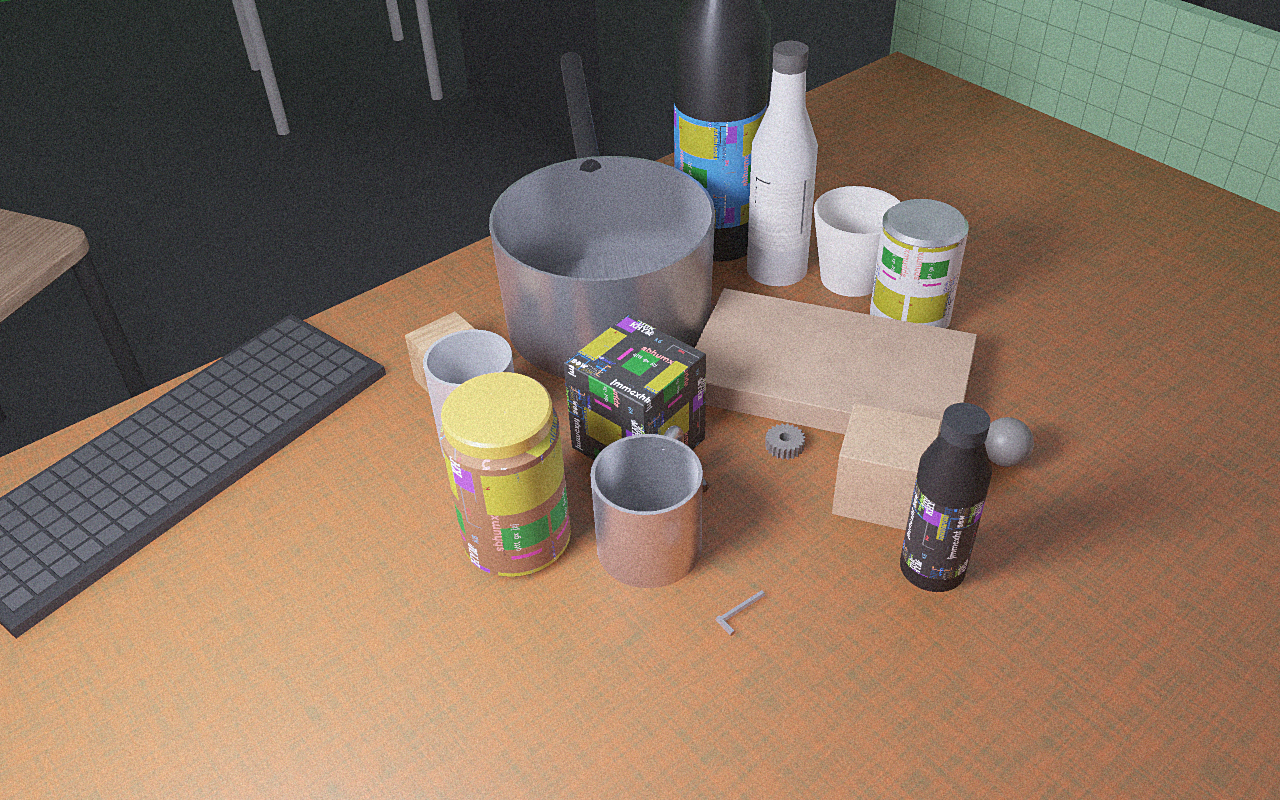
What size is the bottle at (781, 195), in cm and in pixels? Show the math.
True size ≈ 23.5 cm
Edge pixels: (775, 285), (792, 41)
Size in pixels = √((792 - 775)² + (285 - 41)²) = 245 px
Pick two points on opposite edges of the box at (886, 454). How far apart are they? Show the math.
True size ≈ 8.7 cm
Edge pixels: (871, 522), (896, 412)
Size in pixels = √((896 - 871)² + (522 - 412)²) = 113 px
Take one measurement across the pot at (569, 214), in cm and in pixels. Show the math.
True size ≈ 20.0 cm
Edge pixels: (490, 228), (706, 190)
Size in pixels = √((706 - 490)² + (228 - 190)²) = 219 px
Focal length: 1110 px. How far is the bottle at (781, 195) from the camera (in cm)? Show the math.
Distance = focal length × true size / size in pixels = 1110 × 23.5 / 245 = 106.5 cm
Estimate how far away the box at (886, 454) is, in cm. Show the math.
Distance = focal length × true size / size in pixels = 1110 × 8.7 / 113 = 85.5 cm
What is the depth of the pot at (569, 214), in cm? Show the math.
Distance = focal length × true size / size in pixels = 1110 × 20.0 / 219 = 101.4 cm
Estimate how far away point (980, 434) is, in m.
0.714
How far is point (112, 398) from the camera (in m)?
1.956
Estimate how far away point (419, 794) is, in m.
0.704
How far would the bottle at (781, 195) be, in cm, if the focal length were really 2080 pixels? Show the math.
Distance = focal length × true size / size in pixels = 2080 × 23.5 / 245 = 199.5 cm
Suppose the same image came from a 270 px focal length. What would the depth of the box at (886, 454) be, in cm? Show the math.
Distance = focal length × true size / size in pixels = 270 × 8.7 / 113 = 20.8 cm
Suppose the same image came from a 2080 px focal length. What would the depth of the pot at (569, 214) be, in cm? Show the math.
Distance = focal length × true size / size in pixels = 2080 × 20.0 / 219 = 190.0 cm
